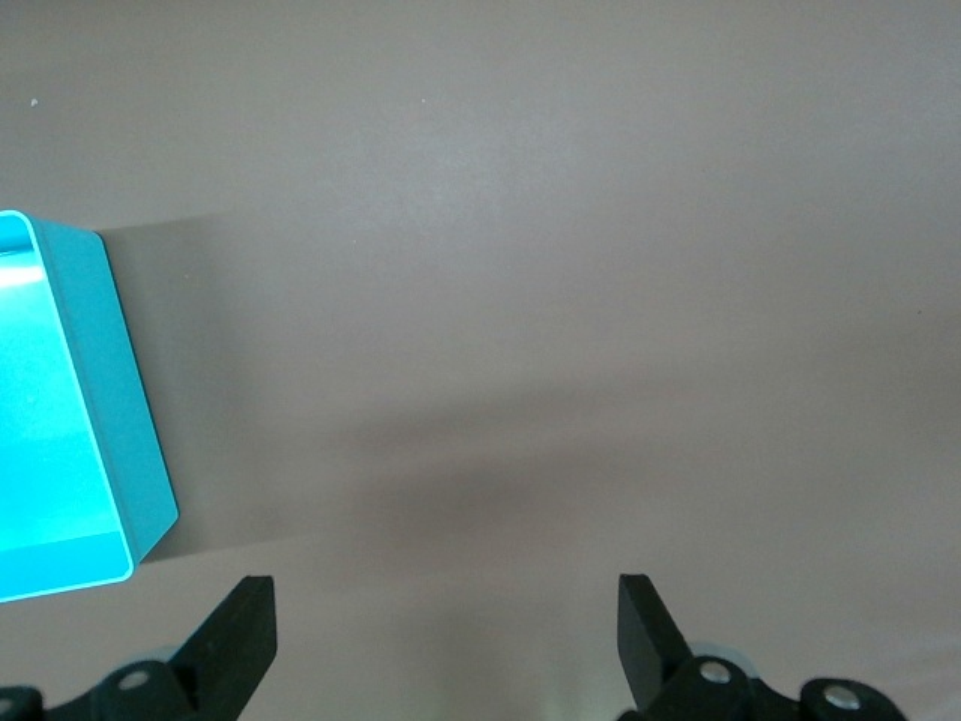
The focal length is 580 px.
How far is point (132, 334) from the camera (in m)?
0.576
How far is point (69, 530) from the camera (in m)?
0.611
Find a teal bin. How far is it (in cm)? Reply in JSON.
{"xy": [87, 503], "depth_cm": 60.6}
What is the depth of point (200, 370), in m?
0.584
